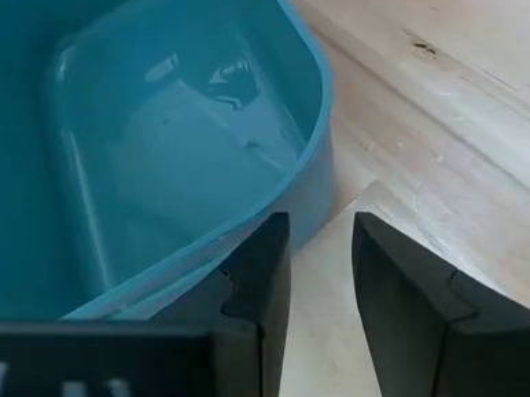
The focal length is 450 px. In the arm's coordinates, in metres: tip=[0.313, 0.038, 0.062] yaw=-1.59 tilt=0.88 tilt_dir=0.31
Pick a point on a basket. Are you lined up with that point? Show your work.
Basket: pixel (150, 140)
Going straight down, the gripper lands at: (374, 284)
Error right in the image ~ -0.104 m
Error up in the image ~ 0.076 m
Image right, in the arm's axes = (cos(yaw), sin(yaw)) = (cos(-1.59), sin(-1.59)) = (-0.019, -1.000)
Image up, in the arm's axes = (-sin(yaw), cos(yaw)) = (1.000, -0.019)
Move = error right * image right + error up * image up = -0.104 * (-0.019, -1.000) + 0.076 * (1.000, -0.019) = (0.078, 0.103) m
Target = tip + move = (0.313, 0.038) + (0.078, 0.103) = (0.391, 0.141) m
Length of the move = sqrt(0.078**2 + 0.103**2) = 0.129 m
Lined up (within 0.02 m)? 0.129 >= 0.02, so no
